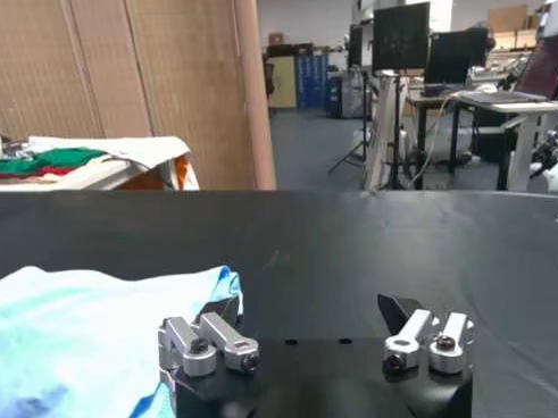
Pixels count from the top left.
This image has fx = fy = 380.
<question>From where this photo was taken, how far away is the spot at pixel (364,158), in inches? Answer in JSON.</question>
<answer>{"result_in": 145}</answer>
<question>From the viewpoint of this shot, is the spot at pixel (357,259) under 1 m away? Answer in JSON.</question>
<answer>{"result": true}</answer>
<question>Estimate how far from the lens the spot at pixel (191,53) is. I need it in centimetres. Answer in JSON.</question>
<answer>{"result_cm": 186}</answer>
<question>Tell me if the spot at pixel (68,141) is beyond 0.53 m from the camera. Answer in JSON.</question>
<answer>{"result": true}</answer>
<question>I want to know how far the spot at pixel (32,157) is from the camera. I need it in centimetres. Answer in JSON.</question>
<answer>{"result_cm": 95}</answer>
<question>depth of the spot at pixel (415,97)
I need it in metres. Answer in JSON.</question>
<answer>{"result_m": 2.21}</answer>
